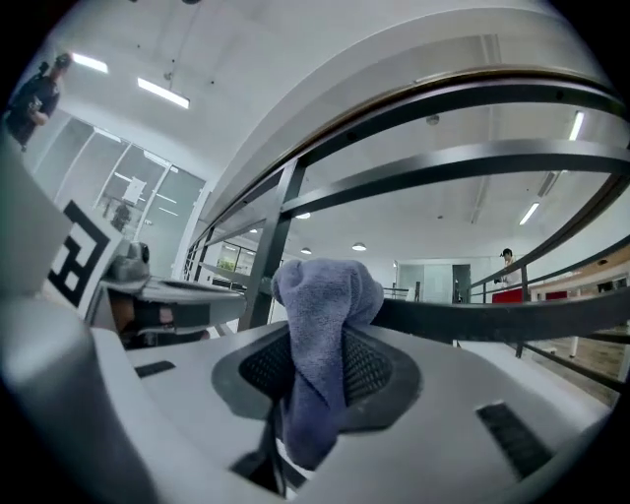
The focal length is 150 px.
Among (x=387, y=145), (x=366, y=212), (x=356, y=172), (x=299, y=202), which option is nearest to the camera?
(x=299, y=202)

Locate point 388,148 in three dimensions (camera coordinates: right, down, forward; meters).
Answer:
(1.632, -2.285, 2.811)

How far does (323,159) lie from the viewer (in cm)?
357.5

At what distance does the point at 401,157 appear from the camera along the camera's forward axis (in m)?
2.937

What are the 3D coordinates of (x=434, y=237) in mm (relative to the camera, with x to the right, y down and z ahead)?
(4746, -432, 5051)

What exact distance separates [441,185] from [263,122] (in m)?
4.533

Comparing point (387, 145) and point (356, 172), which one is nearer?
point (387, 145)

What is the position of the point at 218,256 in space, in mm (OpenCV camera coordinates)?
(-4505, 366, 6064)

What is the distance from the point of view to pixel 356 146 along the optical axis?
2982mm

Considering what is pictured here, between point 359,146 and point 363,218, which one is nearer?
point 359,146

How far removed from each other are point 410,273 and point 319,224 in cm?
528.5

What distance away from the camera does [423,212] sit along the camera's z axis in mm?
4616

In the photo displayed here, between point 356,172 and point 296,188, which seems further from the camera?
point 356,172

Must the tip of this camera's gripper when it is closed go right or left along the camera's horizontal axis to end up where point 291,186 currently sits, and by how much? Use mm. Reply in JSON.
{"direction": "left", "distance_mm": 61}

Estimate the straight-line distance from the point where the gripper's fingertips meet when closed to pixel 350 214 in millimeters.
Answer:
6046

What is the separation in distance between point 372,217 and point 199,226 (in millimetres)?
7434

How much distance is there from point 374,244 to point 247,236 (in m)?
6.033

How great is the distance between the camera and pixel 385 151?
2916 mm

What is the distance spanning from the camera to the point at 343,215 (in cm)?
600.3

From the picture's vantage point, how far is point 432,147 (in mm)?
2384

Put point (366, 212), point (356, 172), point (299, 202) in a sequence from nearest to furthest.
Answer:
point (299, 202), point (356, 172), point (366, 212)

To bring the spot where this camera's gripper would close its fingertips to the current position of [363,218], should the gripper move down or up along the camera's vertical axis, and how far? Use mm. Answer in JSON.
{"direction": "up", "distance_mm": 1308}

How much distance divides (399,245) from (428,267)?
2.262 metres

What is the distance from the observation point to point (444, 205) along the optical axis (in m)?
3.935

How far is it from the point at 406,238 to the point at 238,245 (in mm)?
7675

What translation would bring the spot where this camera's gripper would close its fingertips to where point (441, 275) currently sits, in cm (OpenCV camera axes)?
(591.6, 121.2, 565.3)

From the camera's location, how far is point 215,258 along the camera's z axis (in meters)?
5.960
